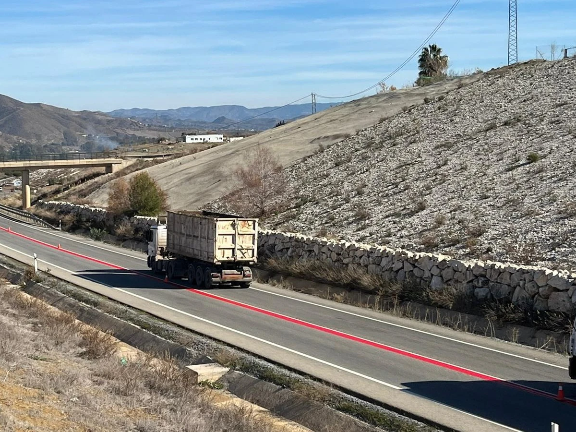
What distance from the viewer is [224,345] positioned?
17.6 m

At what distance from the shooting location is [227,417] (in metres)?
10.7

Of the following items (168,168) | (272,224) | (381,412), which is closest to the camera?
(381,412)

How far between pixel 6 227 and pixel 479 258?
43.2 metres

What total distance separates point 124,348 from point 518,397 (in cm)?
863

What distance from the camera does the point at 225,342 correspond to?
18.1 m

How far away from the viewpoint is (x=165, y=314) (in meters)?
22.0

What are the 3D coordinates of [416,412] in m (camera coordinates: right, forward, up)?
(2.11, 12.54, -3.24)

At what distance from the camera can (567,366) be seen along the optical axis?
15.9 meters

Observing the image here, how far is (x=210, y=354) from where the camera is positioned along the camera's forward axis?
1629cm

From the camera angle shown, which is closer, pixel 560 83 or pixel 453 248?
pixel 453 248

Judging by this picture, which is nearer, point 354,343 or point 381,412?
point 381,412

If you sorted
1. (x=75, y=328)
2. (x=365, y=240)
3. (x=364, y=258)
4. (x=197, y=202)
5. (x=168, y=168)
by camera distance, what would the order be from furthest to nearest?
(x=168, y=168)
(x=197, y=202)
(x=365, y=240)
(x=364, y=258)
(x=75, y=328)

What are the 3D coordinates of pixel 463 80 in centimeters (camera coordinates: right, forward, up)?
(1604, 6976, 1241)

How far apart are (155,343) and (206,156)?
58119mm

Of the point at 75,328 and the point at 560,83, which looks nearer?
the point at 75,328

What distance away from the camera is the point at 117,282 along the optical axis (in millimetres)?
28678

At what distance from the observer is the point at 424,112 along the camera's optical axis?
60443mm

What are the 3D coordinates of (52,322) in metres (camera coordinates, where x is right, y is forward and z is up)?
(-5.33, 16.99, -2.42)

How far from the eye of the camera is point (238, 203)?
46835 mm

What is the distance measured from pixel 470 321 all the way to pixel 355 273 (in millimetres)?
6042

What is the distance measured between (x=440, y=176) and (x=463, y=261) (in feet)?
63.7

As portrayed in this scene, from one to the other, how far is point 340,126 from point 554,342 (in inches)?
1997
